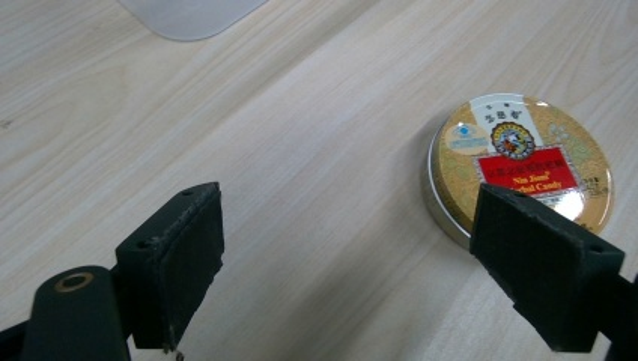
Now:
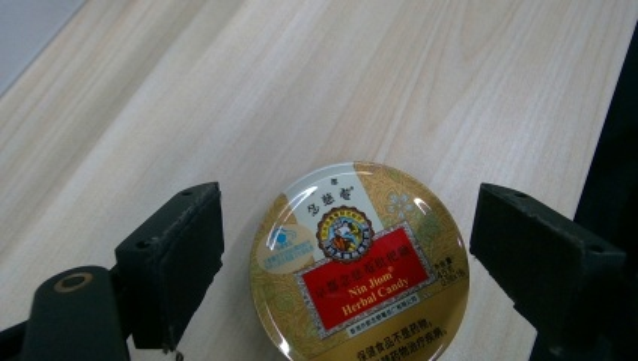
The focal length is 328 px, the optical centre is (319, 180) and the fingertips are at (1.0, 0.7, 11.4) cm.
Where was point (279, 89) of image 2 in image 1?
[448, 52]
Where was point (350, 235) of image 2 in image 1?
[517, 142]
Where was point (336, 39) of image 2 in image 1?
[497, 29]
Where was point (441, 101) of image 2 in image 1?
[580, 88]
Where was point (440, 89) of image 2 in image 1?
[579, 80]
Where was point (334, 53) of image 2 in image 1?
[494, 38]
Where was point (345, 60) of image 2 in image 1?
[502, 45]
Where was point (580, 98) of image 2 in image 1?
out of view
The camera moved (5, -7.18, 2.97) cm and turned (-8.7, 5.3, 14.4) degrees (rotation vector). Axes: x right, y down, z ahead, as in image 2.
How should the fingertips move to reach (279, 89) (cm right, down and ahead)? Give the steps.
Same point in image 1: (448, 52)
Lens distortion: small
Corrected for the turn = (448, 52) rotated by (8.7, -5.3, -14.4) degrees = (380, -31)
Parallax in y = -31 - 89 = -120 px
Pixels from centre = -31 - 180 = -211 px
Depth = (focal length × move down - pixels from centre × move ahead) / parallax = (328 × (-7.18) - (-211) × 2.97) / (-120) = (-2355.04 - (-626.67)) / (-120) = -1728.37 / (-120) = 14.4 cm
Right of the camera = (x - centre x) × depth / focal length = (279 - 319) × 14.4 / 328 = -1.8 cm
Down from the camera = (y - centre y) × depth / focal length = (89 - 180) × 14.4 / 328 = -4.0 cm
Offset = (right, down, depth) - fingertips = (-1.8, -4.0, 14.4) - (1.0, 0.7, 11.4) = (-2.8, -4.7, 3.0) cm
Between the fingers? no
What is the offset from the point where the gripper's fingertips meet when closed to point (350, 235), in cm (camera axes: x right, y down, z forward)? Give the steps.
Same point in image 1: (517, 142)
Lens distortion: small
Corrected for the turn = (517, 142) rotated by (8.7, -5.3, -14.4) degrees = (463, 49)
Parallax in y = 49 - 235 = -186 px
Pixels from centre = 49 - 180 = -131 px
Depth = (focal length × move down - pixels from centre × move ahead) / parallax = (328 × (-7.18) - (-131) × 2.97) / (-186) = (-2355.04 - (-389.07)) / (-186) = -1965.97 / (-186) = 10.6 cm
Right of the camera = (x - centre x) × depth / focal length = (350 - 319) × 10.6 / 328 = 1.0 cm
Down from the camera = (y - centre y) × depth / focal length = (235 - 180) × 10.6 / 328 = 1.8 cm
Offset = (right, down, depth) - fingertips = (1.0, 1.8, 10.6) - (1.0, 0.7, 11.4) = (0.0, 1.1, -0.8) cm
Between the fingers? yes
